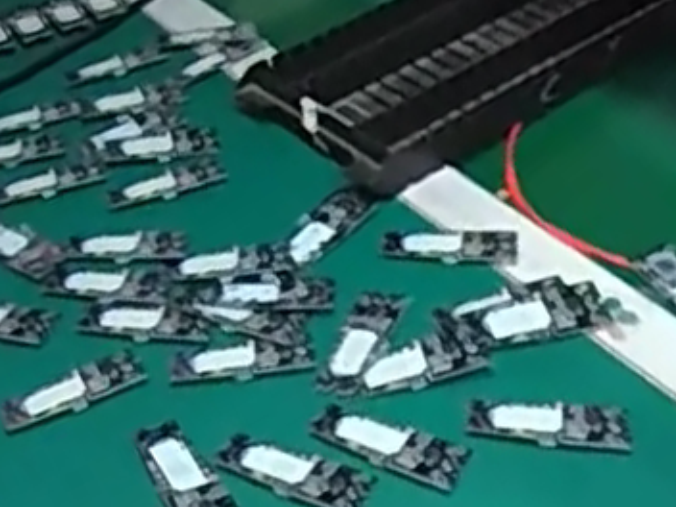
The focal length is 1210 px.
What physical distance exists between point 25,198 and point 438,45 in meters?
0.307

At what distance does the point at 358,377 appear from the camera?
0.618 m

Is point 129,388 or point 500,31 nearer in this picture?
point 129,388

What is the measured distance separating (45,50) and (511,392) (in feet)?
1.562

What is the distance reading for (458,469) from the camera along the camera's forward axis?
575 mm

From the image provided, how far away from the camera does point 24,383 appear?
2.095ft

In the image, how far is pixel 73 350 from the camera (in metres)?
0.650

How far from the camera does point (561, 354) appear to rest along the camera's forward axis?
62.6cm

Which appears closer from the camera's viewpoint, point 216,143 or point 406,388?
point 406,388

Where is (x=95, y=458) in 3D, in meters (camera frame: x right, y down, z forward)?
(-0.119, 0.099, 0.590)

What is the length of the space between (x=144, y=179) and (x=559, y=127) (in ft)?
0.986

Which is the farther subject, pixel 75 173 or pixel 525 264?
pixel 75 173

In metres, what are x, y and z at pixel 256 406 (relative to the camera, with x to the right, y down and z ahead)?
(-0.041, 0.076, 0.608)

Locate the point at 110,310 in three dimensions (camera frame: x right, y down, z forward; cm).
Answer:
(-12.7, 3.1, 67.0)

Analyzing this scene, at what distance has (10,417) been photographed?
61.8 cm

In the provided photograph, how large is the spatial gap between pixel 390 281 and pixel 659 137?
0.953ft

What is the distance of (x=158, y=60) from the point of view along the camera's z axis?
871 mm

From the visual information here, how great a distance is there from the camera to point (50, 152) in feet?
2.596

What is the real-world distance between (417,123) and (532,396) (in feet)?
0.724

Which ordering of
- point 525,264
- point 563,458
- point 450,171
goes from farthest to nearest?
point 450,171 → point 525,264 → point 563,458

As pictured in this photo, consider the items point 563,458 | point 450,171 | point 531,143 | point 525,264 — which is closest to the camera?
point 563,458

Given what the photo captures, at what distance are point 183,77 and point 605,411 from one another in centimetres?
40.1

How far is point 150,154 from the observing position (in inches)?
30.76
